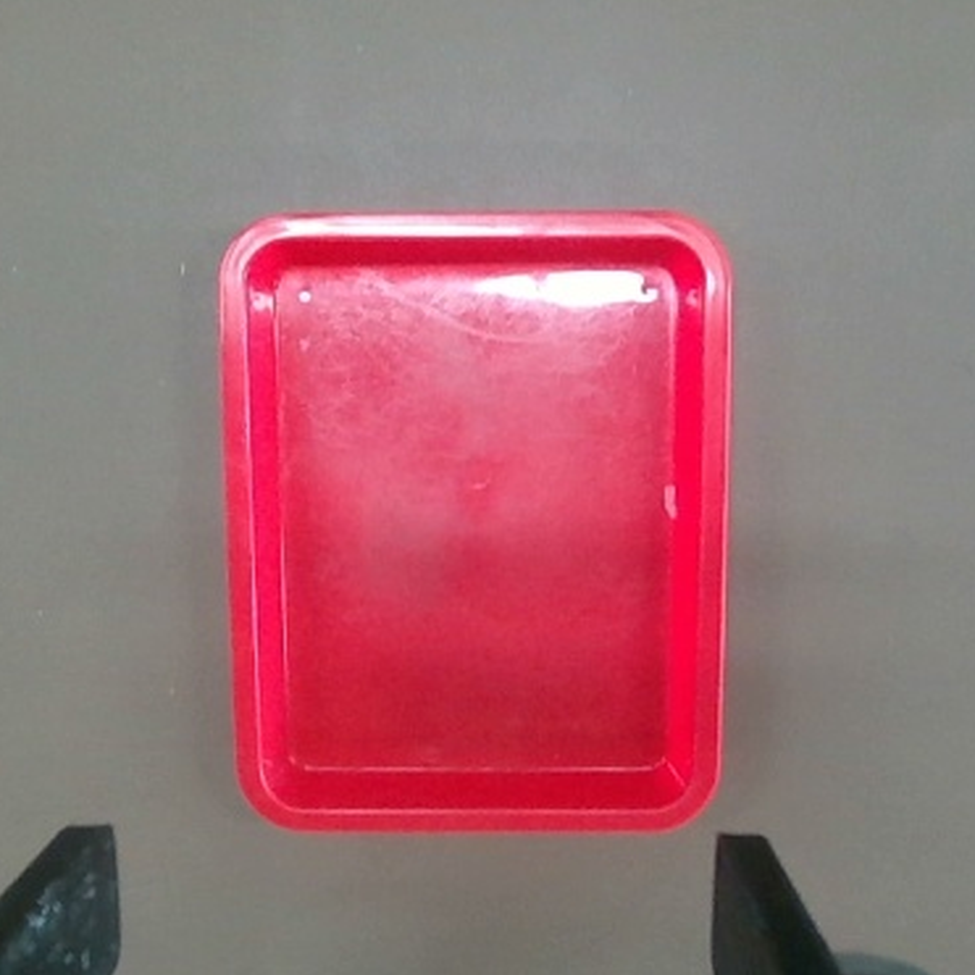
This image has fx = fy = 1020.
How far are the gripper fingertips from the plain red tray at <476, 403>? (in centimeters) Tell me briefly. 41.4 cm in a straight line.
